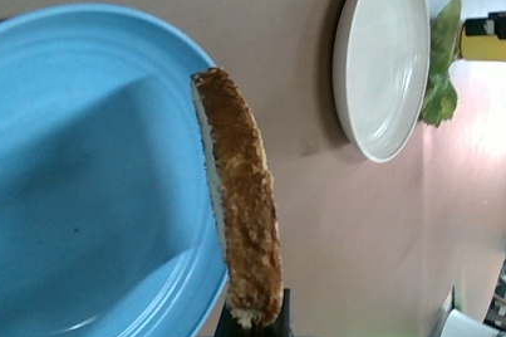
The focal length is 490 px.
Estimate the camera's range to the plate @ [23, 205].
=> ~213 mm
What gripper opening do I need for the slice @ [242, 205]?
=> ~16 mm
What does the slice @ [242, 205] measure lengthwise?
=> ~80 mm
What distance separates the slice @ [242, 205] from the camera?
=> ~132 mm
